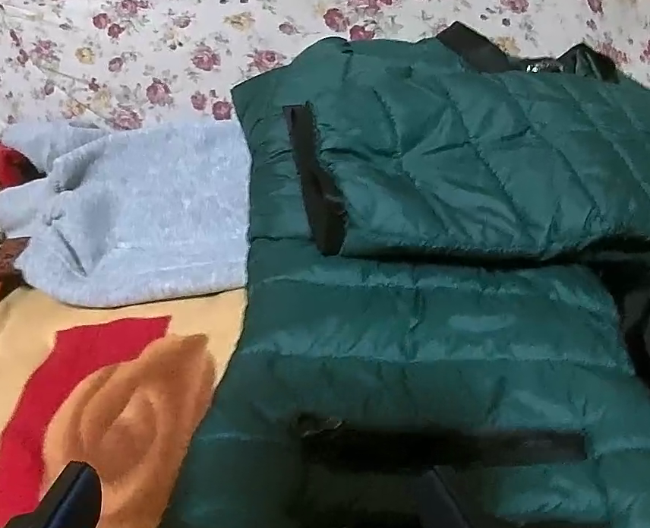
> Work out how far the green quilted jacket seen at <454, 358> is from the grey sweatshirt seen at <143, 222>. Tell me briefly.
They're about 26.0 cm apart.
> If I'm looking through this camera, how far away is the spot at <443, 28>? Tell me briefly.
Around 40.8 cm.
> Could you estimate how far the green quilted jacket seen at <454, 358> is from the camera? Tell me briefly.
20.0 cm from the camera.
